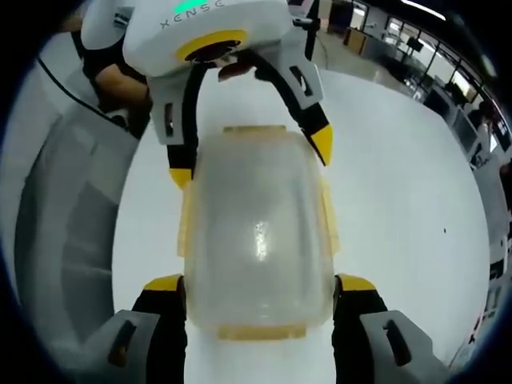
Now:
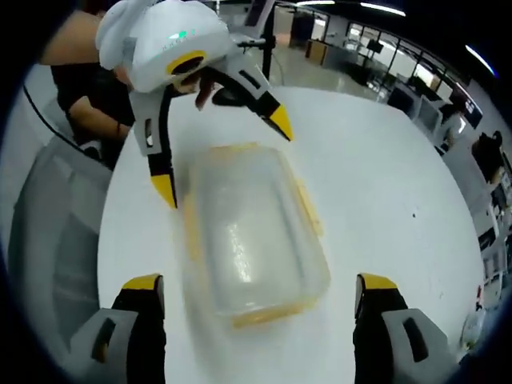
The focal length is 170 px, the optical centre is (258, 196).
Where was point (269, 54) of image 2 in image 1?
[313, 35]
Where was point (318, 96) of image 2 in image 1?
[363, 86]
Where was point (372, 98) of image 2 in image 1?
[409, 95]
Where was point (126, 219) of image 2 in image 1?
[149, 197]
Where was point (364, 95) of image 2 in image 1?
[401, 91]
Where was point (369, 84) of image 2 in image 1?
[406, 81]
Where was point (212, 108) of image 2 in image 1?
[253, 83]
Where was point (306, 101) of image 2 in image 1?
[353, 89]
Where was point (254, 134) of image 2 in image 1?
hidden
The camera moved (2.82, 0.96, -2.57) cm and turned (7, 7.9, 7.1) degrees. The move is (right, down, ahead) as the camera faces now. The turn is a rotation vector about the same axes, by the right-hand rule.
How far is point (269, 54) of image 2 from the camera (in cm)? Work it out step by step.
Same point in image 1: (313, 35)
Lens distortion: too large to triangulate
Depth ≈ 52.9 cm
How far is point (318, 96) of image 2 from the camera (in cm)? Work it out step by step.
Same point in image 1: (363, 86)
Lens distortion: too large to triangulate
Depth ≈ 45.3 cm
